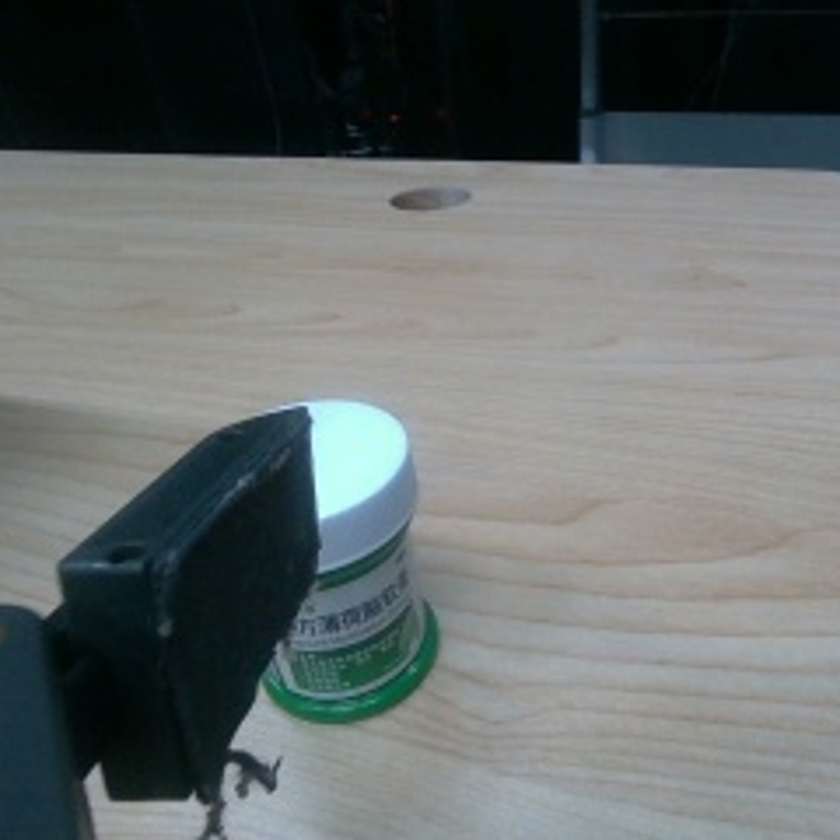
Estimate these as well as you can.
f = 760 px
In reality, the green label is 3.1 cm wide.
